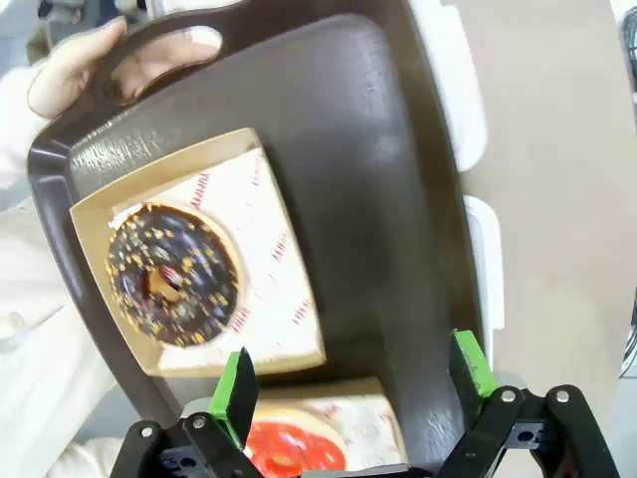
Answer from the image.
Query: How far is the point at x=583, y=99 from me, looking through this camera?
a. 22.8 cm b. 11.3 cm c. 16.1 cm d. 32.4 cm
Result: d. 32.4 cm
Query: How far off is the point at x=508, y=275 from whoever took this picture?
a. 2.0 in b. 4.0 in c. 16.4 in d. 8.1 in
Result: c. 16.4 in
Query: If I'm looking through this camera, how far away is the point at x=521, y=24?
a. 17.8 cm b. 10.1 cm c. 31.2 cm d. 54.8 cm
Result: c. 31.2 cm
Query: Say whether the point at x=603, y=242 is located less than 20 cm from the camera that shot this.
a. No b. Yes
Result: a. No
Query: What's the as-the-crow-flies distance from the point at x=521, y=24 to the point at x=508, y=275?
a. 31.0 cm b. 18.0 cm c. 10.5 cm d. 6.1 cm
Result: a. 31.0 cm
